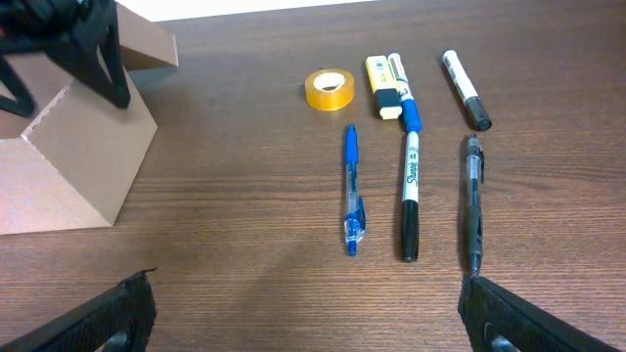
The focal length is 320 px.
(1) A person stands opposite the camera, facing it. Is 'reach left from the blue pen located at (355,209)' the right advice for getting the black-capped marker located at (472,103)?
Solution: yes
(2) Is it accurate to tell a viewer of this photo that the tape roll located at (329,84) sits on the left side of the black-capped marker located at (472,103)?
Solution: yes
